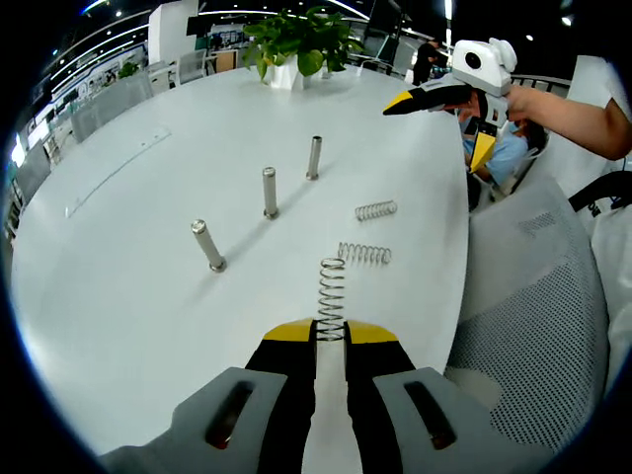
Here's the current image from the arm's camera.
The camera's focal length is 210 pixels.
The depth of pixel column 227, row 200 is 23 cm.
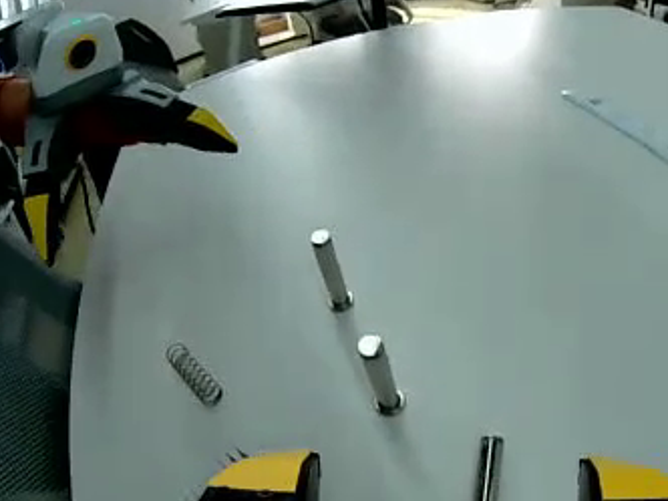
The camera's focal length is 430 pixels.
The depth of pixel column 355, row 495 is 19 cm.
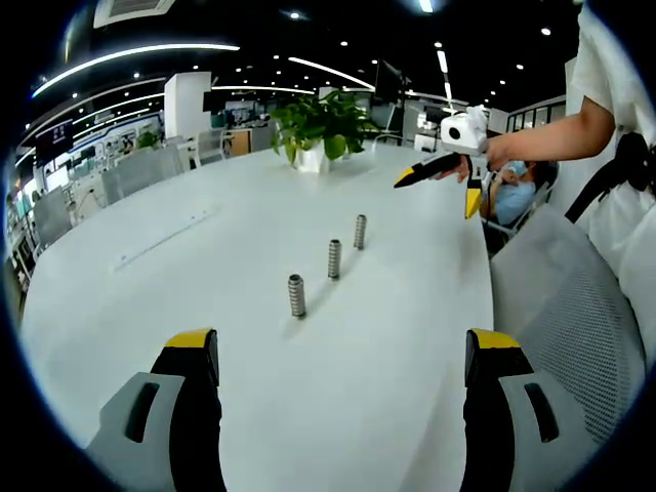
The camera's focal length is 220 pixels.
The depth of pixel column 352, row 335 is 22 cm.
